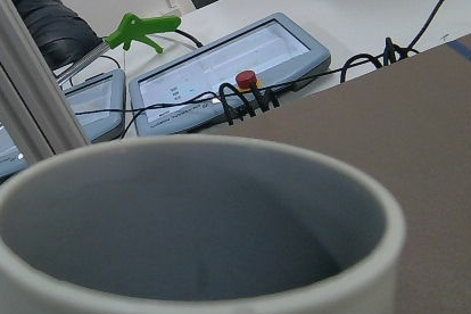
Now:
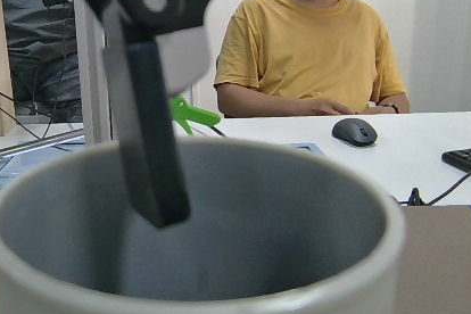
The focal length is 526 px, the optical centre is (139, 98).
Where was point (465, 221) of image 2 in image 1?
[446, 66]
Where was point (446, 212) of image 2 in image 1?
[425, 62]
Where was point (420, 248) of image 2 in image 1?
[401, 121]
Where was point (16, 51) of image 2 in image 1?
out of view
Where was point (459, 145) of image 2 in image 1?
out of view
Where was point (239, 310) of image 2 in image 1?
on the gripper
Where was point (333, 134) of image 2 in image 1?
out of view
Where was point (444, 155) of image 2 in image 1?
out of view
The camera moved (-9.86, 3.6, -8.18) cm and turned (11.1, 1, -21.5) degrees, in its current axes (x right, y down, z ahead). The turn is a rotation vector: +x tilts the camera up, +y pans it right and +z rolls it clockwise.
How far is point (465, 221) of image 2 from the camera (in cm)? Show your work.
In image 1: (446, 66)
Lens distortion: small
Without the rotation = (446, 66) rotated by (-11.1, -1, 21.5) degrees = (413, 282)
Disparity in y = 282 - 221 = 61 px
Pixels from centre = 282 - 98 = 184 px
Depth = (focal length · move down - pixels from centre · move ahead) / disparity = (526 · 3.6 - 184 · (-8.18)) / 61 = (1893.6 - (-1505.12)) / 61 = 3398.72 / 61 = 55.7 cm
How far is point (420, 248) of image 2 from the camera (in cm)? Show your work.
In image 1: (401, 121)
Lens distortion: small
Without the rotation = (401, 121) rotated by (-11.1, -1, 21.5) degrees = (355, 320)
Disparity in y = 320 - 248 = 72 px
Pixels from centre = 320 - 98 = 222 px
Depth = (focal length · move down - pixels from centre · move ahead) / disparity = (526 · 3.6 - 222 · (-8.18)) / 72 = (1893.6 - (-1815.96)) / 72 = 3709.56 / 72 = 51.5 cm
